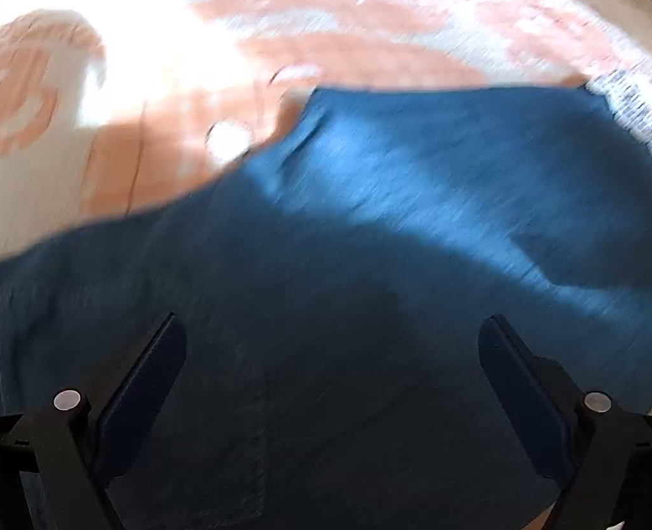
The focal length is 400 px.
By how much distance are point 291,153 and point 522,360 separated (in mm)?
143

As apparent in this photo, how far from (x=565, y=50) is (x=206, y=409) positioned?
16.80 inches

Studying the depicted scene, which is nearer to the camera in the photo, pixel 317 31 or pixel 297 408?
pixel 297 408

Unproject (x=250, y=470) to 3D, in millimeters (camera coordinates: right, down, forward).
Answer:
(-25, 70, 119)

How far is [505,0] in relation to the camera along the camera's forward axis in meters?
0.360

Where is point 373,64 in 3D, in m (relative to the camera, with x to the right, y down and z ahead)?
(0.035, -0.146, 0.260)

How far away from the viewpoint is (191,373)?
0.132 meters

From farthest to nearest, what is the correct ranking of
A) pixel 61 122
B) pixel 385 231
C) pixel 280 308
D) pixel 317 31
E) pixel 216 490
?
1. pixel 317 31
2. pixel 61 122
3. pixel 385 231
4. pixel 280 308
5. pixel 216 490

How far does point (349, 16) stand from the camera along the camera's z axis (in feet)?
0.981

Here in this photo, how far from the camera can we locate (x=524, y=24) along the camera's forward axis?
0.327 metres

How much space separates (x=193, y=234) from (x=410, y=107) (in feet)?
0.478

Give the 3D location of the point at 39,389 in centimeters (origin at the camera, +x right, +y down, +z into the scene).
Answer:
(-10.7, 5.1, 11.5)

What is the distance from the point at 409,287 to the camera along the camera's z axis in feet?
0.516

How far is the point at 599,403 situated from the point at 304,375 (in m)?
0.097

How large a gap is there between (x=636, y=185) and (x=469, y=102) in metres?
0.129

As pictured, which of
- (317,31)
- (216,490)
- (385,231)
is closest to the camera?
(216,490)

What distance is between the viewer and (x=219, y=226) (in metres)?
0.162

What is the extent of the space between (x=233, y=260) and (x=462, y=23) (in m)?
0.327

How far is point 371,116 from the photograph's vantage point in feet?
0.672

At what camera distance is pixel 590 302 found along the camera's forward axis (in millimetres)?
158

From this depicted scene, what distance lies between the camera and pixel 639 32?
0.404 metres

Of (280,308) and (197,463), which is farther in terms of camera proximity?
(280,308)
